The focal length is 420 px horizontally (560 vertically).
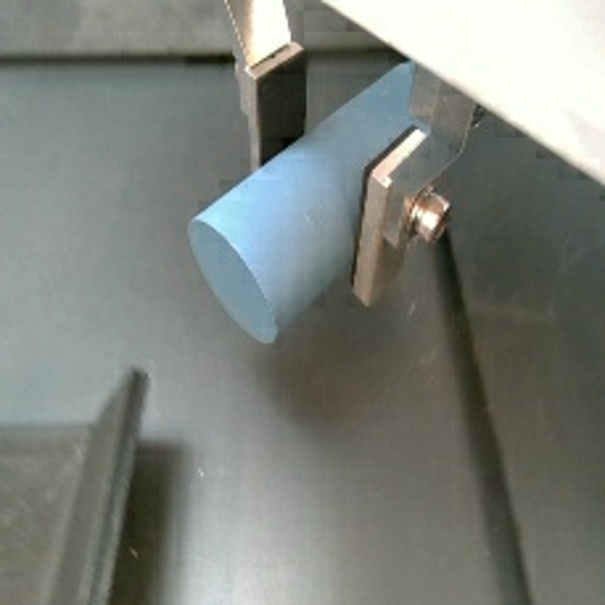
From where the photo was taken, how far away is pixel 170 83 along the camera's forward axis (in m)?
0.275

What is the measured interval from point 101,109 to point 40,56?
67 mm

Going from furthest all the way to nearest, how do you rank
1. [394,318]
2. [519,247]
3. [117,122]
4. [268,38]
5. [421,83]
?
[117,122] > [394,318] > [519,247] > [268,38] > [421,83]

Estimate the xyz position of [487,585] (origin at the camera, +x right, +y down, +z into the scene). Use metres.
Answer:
(0.060, 0.069, 0.133)

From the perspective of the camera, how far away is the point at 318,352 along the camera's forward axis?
0.176m

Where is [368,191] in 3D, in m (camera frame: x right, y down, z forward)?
(0.019, -0.024, 0.118)

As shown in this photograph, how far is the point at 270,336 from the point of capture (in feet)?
0.419

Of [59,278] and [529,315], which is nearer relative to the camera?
[529,315]

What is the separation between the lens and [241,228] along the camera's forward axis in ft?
0.390

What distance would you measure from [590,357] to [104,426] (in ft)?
0.519

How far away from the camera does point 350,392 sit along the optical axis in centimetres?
16.7

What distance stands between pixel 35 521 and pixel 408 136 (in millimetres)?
153

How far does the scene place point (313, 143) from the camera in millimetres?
140

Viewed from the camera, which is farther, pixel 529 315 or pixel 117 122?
pixel 117 122

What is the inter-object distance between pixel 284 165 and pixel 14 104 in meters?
0.236

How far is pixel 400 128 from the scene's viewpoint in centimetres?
14.6

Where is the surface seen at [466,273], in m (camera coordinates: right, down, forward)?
(0.070, -0.009, 0.178)

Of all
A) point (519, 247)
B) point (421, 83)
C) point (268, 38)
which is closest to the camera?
point (421, 83)

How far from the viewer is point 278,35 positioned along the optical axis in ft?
0.459

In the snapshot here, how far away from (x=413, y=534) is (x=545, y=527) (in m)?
0.040

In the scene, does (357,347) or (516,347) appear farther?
(357,347)

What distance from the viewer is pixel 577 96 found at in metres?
0.063

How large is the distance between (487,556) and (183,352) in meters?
0.128
